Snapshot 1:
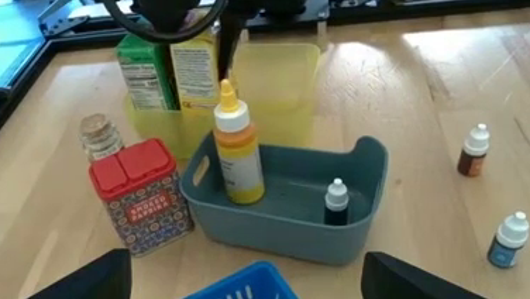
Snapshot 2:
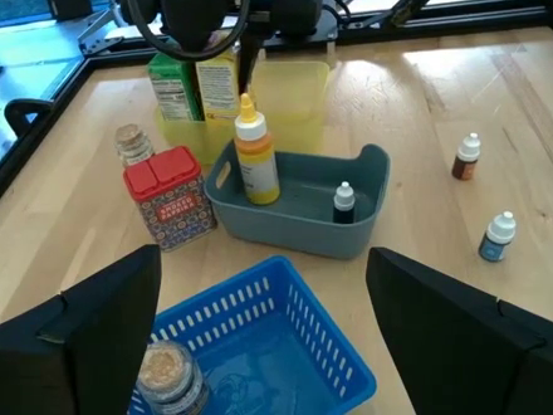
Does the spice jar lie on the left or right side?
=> Left.
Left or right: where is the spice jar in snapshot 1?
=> Left.
